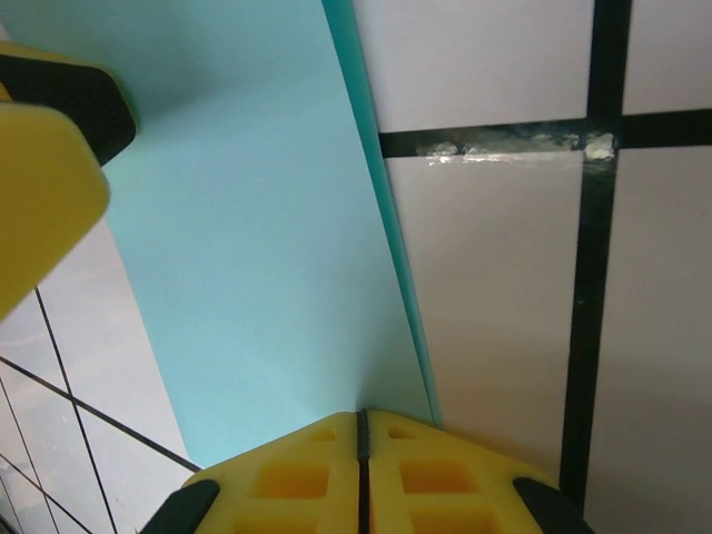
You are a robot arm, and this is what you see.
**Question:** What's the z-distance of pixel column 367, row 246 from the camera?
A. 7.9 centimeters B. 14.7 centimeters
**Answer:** A.

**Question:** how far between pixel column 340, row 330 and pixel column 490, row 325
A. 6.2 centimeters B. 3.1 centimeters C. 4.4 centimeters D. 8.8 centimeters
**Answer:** B.

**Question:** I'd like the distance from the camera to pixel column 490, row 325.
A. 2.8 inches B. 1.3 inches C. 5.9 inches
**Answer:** A.

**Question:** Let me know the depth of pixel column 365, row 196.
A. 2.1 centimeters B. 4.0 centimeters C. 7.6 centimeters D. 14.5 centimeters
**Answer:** C.

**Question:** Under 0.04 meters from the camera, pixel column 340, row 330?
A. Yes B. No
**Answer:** B.

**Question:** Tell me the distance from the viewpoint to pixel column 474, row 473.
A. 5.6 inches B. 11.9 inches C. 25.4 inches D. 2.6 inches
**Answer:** D.

